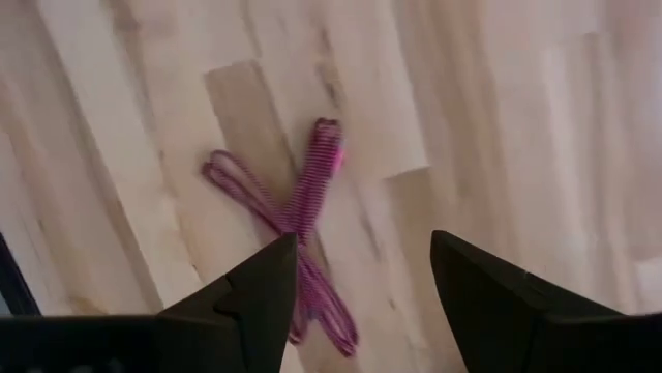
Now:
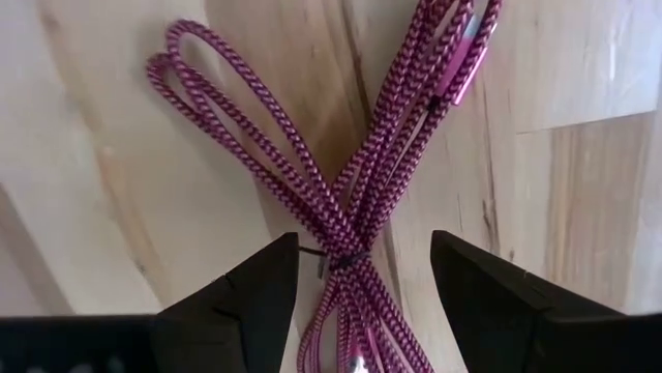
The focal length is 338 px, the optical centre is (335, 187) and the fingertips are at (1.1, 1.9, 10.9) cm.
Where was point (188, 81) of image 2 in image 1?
[220, 174]
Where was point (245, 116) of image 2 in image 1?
[246, 187]
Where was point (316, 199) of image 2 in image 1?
[277, 220]
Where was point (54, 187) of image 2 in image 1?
[153, 227]
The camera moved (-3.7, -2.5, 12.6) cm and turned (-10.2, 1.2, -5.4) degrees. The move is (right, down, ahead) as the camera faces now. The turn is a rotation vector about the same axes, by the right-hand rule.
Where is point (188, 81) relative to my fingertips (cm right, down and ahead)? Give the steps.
In image 1: (220, 174)
Lens distortion: small
With the camera's turn undone = (220, 174) rotated by (10.2, -1.2, 5.4) degrees = (214, 101)
Parallax in x = 214 - 188 = 26 px
Pixels from centre = 214 - 335 = -121 px
Depth = (focal length · move right - pixels from centre · move ahead) / parallax = (338 · (-3.7) - (-121) · 12.6) / 26 = (-1250.6 - (-1524.6)) / 26 = 274 / 26 = 10.5 cm
Right of the camera = (x - centre x) · depth / focal length = (188 - 335) · 10.5 / 338 = -4.6 cm
Down from the camera = (y - centre y) · depth / focal length = (81 - 187) · 10.5 / 338 = -3.3 cm
Offset = (right, down, depth) - fingertips = (-4.6, -3.3, 10.5) - (1.1, 1.9, 10.9) = (-5.7, -5.2, -0.4) cm
Between the fingers? no
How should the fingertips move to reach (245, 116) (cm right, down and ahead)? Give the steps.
In image 1: (246, 187)
Lens distortion: small
With the camera's turn undone = (246, 187) rotated by (10.2, -1.2, 5.4) degrees = (240, 117)
Parallax in x = 240 - 245 = -5 px, too small to triangulate
Depth ≈ 10.3 cm
Right of the camera = (x - centre x) · depth / focal length = (245 - 335) · 10.3 / 338 = -2.7 cm
Down from the camera = (y - centre y) · depth / focal length = (116 - 187) · 10.3 / 338 = -2.2 cm
Offset = (right, down, depth) - fingertips = (-2.7, -2.2, 10.3) - (1.1, 1.9, 10.9) = (-3.8, -4.1, -0.6) cm
Between the fingers? no
